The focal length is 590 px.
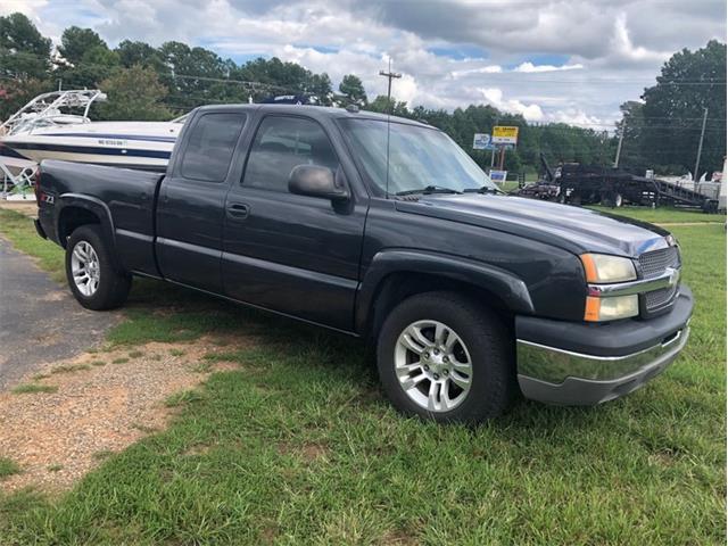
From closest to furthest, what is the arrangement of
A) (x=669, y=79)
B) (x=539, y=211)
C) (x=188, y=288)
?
(x=539, y=211), (x=188, y=288), (x=669, y=79)

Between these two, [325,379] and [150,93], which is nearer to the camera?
[325,379]

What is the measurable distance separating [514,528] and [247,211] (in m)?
2.68

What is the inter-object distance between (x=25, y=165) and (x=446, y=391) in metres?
17.7

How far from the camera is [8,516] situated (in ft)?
8.17

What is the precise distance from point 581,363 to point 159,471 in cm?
209

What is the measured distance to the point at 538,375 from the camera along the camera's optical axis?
297 cm

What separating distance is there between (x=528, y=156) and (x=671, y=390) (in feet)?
225

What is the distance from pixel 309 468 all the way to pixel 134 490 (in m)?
0.81

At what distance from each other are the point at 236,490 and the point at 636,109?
86.7 metres

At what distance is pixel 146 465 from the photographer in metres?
2.89

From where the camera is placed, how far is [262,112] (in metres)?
4.42

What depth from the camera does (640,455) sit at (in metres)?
3.11

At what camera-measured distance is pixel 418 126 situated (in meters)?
4.71

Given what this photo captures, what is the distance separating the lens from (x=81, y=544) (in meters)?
2.34

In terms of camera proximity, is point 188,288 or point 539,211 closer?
point 539,211

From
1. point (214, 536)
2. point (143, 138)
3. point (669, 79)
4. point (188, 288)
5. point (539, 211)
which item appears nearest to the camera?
point (214, 536)

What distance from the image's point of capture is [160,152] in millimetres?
13016

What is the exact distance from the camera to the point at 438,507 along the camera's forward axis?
103 inches

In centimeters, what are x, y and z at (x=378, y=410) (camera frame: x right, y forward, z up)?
(9, 359, -83)

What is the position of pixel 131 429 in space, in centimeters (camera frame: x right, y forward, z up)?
(-129, 329, -87)

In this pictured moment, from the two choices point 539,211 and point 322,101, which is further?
point 322,101

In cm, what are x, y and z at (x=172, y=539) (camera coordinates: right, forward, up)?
(-78, 241, -108)
